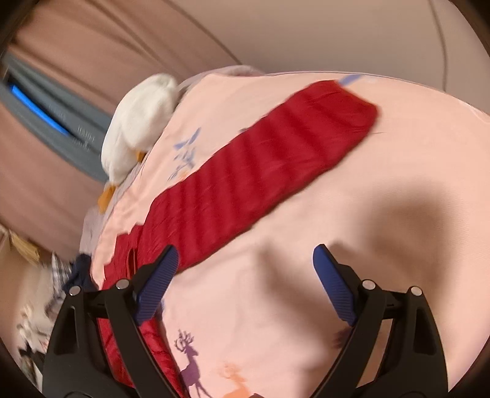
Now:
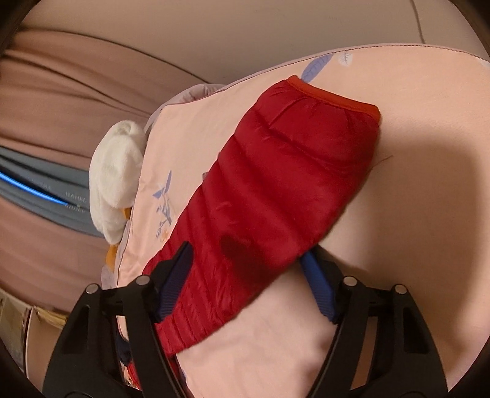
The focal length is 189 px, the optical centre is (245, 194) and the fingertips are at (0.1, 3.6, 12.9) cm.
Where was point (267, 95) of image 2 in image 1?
[316, 85]
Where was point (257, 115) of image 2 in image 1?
[305, 94]
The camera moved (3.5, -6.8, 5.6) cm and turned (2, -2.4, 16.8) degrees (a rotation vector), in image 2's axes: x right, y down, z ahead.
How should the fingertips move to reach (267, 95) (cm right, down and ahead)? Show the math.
Same point in image 1: (316, 85)
Lens distortion: too large to triangulate
Depth by eye ≈ 13.7 cm
Right of the camera ≈ 1.8 cm
Down from the camera ≈ -8.0 cm
From the fingertips = (right, down, depth) - fingertips = (1.8, -8.0, 13.7) - (0.1, 3.6, 12.9) = (1.7, -11.6, 0.8) cm
Would closing now pinch that exact spot? no
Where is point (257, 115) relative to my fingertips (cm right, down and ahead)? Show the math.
Same point in image 1: (305, 94)
Lens distortion: too large to triangulate
Depth by eye ≈ 14.3 cm
Right of the camera ≈ 1.0 cm
Down from the camera ≈ -6.4 cm
From the fingertips = (right, down, depth) - fingertips = (1.0, -6.4, 14.3) - (0.1, 3.6, 12.9) = (0.9, -10.0, 1.4) cm
Would closing now pinch that exact spot? no
